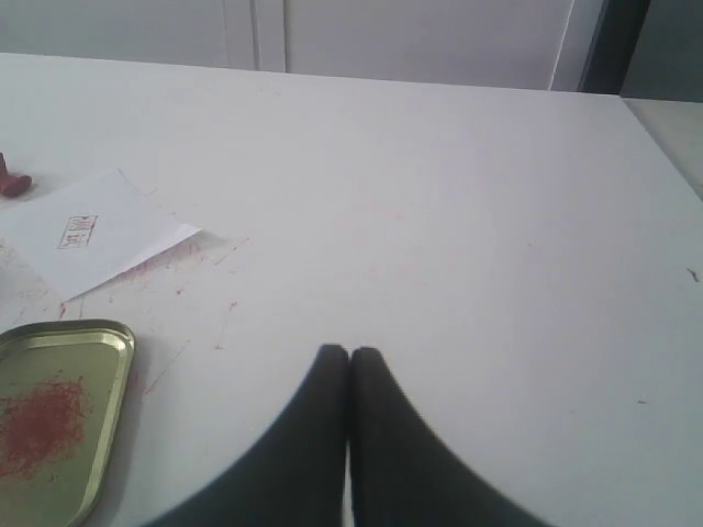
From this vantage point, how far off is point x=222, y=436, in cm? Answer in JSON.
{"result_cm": 28.0}
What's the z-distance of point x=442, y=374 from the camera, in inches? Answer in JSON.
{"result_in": 12.2}
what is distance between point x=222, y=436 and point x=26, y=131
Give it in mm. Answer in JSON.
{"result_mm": 418}
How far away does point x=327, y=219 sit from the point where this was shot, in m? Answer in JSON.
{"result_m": 0.429}
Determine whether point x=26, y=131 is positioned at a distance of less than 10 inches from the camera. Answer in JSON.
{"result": false}
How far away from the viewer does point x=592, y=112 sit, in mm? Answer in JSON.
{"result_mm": 590}
